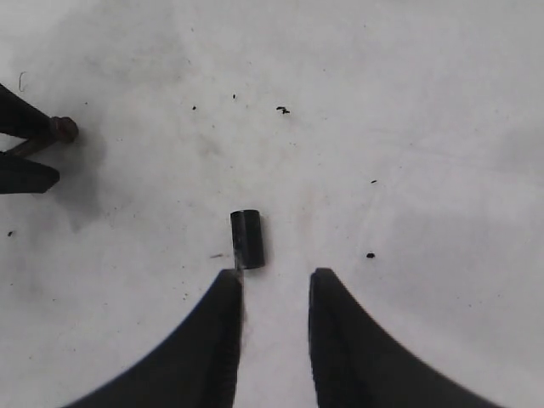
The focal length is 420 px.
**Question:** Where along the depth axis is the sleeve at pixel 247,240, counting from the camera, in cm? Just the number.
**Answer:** 24.7

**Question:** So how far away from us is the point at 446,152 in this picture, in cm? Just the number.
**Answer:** 25.3

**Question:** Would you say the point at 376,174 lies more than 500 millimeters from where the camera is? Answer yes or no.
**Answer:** No

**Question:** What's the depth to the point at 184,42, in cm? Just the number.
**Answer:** 30.3

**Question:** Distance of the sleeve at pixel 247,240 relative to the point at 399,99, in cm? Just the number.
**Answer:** 13.1

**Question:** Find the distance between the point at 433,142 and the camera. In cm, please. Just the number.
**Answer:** 25.6

